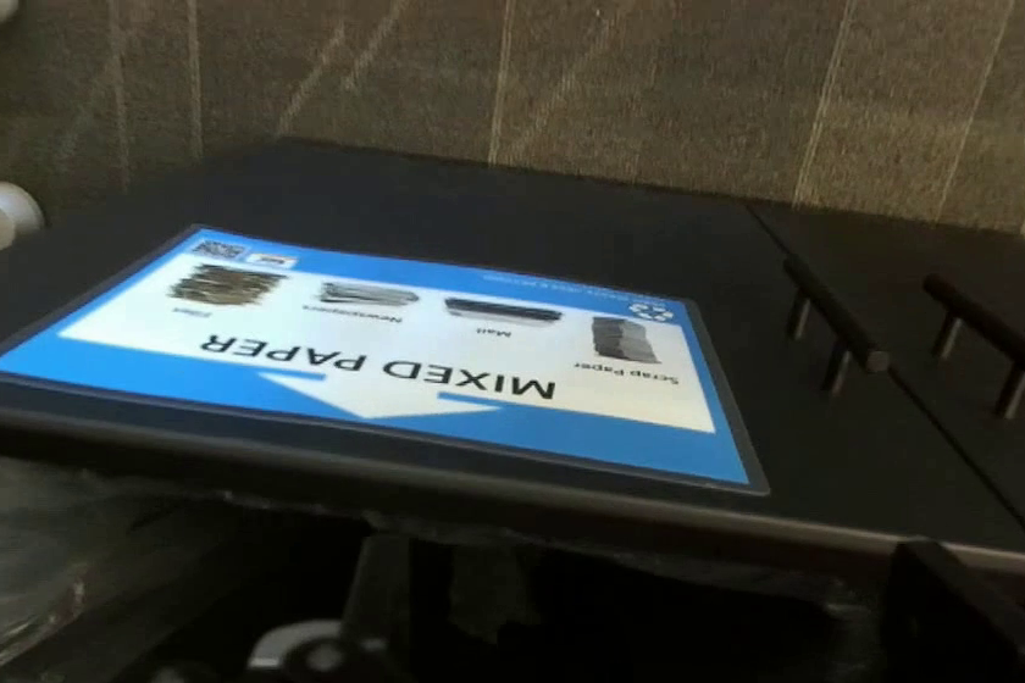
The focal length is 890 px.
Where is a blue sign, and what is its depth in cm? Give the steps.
Location: (522, 364)
Edges: (83, 300), (729, 396)
Span in pixels = √((729 - 83)² + (396 - 300)²) = 653 px
Actual span ≈ 28.9 cm
Depth = focal length × actual span / span in pixels = 890 × 28.9 / 653 = 39.4 cm
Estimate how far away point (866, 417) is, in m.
0.383
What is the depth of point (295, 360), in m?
0.370
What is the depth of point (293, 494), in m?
0.311
